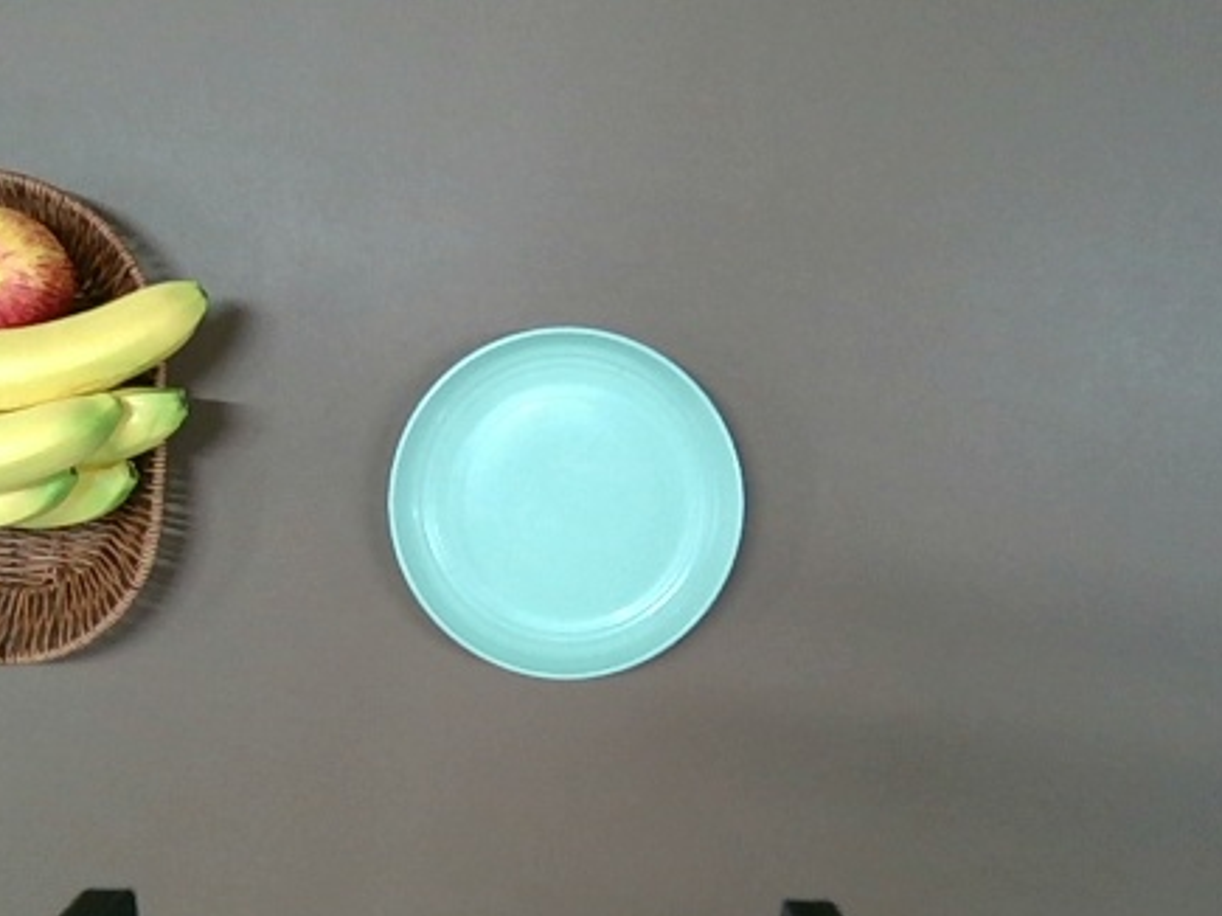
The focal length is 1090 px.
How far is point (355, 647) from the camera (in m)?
0.658
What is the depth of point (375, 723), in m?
0.665
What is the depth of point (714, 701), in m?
0.649
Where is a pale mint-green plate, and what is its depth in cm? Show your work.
Position in the image: (566, 481)
Edges: (389, 502), (743, 502)
Size in pixels = 743 - 389 = 354 px
Physical size ≈ 19.9 cm
Distance from the camera = focal length × physical size / size in pixels = 1090 × 19.9 / 354 = 61.3 cm
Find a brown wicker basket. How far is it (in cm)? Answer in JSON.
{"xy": [4, 594], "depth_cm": 65.6}
